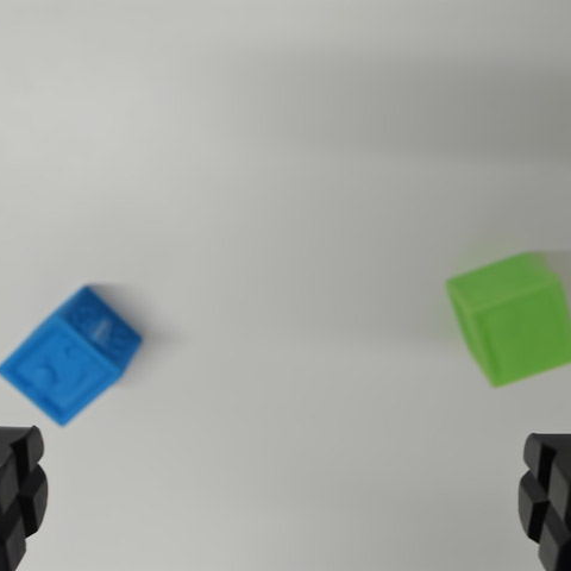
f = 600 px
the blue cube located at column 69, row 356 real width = 3 inches
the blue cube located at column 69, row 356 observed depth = 14 inches
